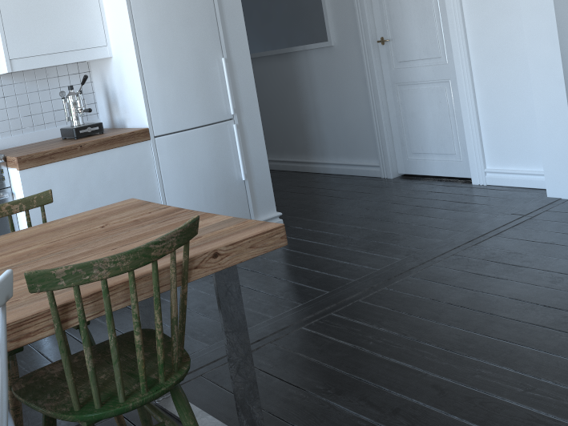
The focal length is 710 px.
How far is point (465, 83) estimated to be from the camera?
4.97 m

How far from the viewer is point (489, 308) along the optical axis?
308 centimetres

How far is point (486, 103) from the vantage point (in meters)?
4.93

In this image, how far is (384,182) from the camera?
18.8 feet

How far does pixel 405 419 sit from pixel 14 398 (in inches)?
48.9

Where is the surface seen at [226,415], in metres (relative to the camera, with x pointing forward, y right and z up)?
(2.58, -0.20, -0.69)

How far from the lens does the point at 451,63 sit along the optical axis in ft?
16.8

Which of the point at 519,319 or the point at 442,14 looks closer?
the point at 519,319

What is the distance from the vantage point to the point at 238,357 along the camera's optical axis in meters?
2.20

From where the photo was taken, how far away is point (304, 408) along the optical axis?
8.33ft

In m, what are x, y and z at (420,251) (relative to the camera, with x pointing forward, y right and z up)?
(3.94, 0.74, -0.20)

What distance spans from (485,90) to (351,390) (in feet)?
9.70

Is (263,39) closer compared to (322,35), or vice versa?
(322,35)

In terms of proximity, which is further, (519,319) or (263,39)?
(263,39)

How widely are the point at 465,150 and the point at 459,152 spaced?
0.23 ft

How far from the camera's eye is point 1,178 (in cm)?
381

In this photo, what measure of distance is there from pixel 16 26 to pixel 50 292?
109 inches

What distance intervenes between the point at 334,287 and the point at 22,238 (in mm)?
1646

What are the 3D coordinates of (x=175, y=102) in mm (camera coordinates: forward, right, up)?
(4179, -655, 661)

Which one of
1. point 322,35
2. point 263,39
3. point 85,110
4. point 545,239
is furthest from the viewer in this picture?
point 263,39

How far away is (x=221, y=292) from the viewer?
214cm

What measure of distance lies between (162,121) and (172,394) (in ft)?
8.01

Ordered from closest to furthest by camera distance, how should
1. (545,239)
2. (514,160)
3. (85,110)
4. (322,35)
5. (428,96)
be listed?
(545,239) < (85,110) < (514,160) < (428,96) < (322,35)
